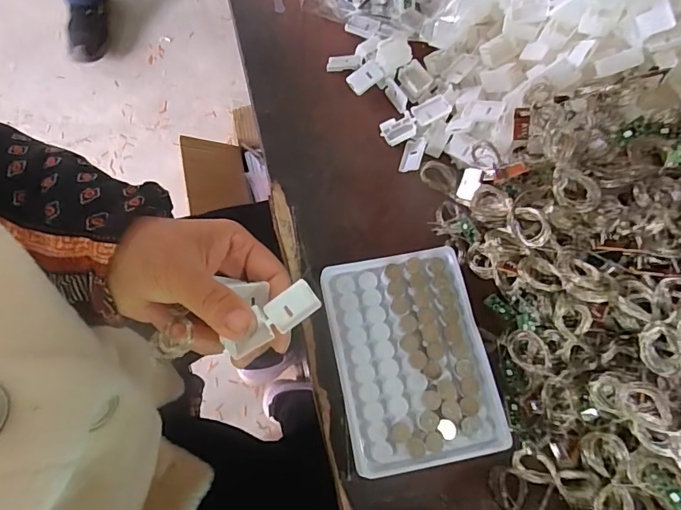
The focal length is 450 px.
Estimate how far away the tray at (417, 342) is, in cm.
30.0
